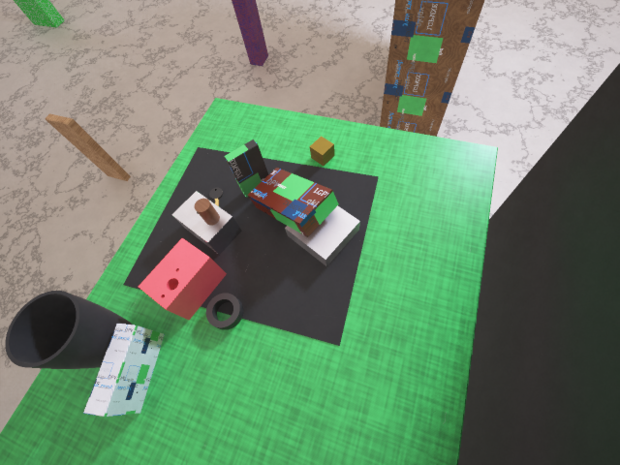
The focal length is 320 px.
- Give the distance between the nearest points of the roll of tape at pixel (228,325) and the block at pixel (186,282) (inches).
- 0.7 inches
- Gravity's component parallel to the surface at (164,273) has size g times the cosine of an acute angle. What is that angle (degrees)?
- 90°
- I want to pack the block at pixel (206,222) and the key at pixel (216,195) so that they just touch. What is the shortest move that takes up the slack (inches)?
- 0.2 inches
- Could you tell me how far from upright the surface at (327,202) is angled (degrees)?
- 21°
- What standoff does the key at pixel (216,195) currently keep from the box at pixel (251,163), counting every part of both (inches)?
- 1.4 inches
